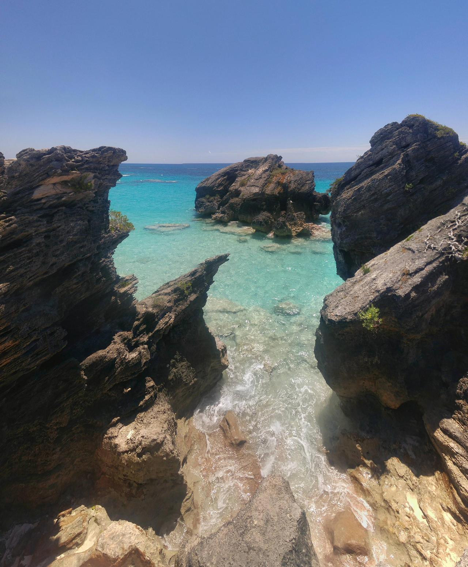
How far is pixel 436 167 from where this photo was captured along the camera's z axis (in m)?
13.1

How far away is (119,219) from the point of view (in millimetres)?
13836

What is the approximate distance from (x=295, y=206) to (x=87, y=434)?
1554 inches

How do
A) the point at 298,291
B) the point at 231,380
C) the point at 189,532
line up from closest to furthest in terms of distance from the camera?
1. the point at 189,532
2. the point at 231,380
3. the point at 298,291

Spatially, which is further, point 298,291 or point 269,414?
point 298,291

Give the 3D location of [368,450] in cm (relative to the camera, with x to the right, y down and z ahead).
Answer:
(523, 652, 999)

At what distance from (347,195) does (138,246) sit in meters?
29.8

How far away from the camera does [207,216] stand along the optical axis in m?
51.8

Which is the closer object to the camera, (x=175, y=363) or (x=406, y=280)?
(x=406, y=280)

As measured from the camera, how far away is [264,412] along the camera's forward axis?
41.6 ft

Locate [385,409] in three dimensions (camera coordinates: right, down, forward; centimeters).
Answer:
(616, 512, 1042)

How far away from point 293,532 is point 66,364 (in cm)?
790

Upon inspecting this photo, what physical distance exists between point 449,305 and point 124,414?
12.6 metres

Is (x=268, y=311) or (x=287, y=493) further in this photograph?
(x=268, y=311)

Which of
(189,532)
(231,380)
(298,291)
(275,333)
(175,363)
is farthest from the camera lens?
(298,291)

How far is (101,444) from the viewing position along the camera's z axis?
27.8 feet

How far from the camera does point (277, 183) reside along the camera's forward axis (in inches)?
1641

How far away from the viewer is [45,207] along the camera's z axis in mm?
7355

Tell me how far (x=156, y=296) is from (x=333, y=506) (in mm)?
10546

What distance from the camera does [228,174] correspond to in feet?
171

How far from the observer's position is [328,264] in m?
30.3

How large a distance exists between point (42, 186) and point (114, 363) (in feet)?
19.4

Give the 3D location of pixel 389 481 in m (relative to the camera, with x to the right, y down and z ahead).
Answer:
(5.38, 6.84, 8.84)
